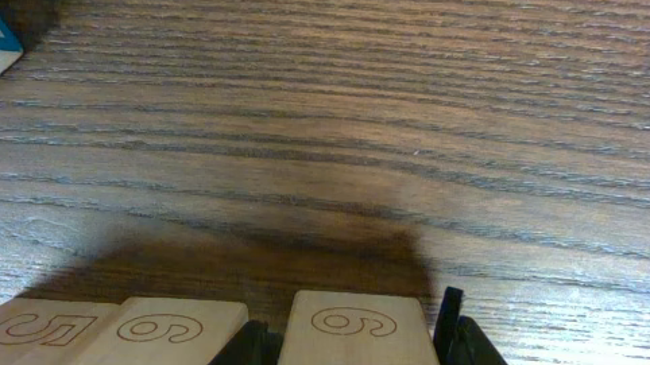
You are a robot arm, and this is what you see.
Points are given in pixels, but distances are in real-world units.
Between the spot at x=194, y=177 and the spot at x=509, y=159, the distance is 71 mm.
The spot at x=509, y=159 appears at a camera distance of 97 mm.
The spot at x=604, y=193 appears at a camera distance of 97 mm.
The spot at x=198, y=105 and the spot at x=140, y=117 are 14 mm apart.
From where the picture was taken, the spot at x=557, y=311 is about 103 mm away.
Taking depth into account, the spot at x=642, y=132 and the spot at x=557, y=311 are 45 mm apart.
